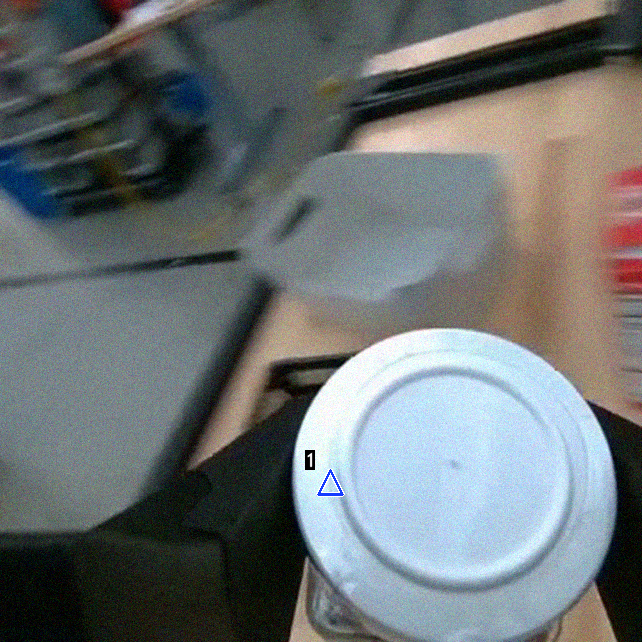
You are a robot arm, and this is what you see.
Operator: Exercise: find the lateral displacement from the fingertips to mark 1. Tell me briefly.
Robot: The left/right gap between the gripper fingers and mark 1 measures 0.018 m left.
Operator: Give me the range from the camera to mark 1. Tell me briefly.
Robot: Mark 1 lies at roughly 0.077 m from the camera.
